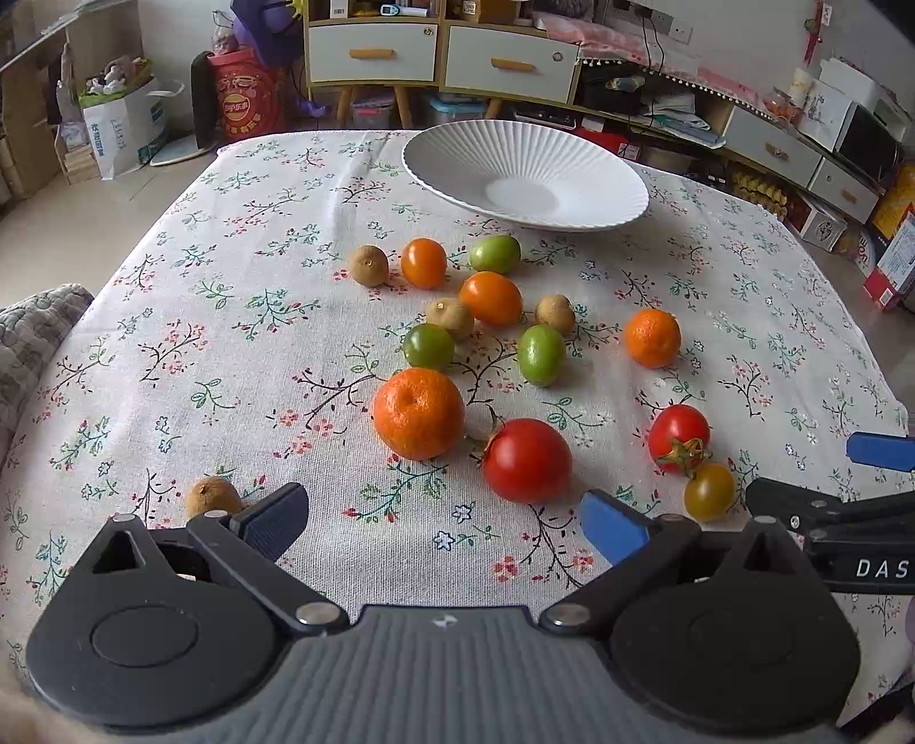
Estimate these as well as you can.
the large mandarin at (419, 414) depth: 0.178 m
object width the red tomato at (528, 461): 0.040 m
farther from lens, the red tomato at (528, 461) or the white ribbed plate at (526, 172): the white ribbed plate
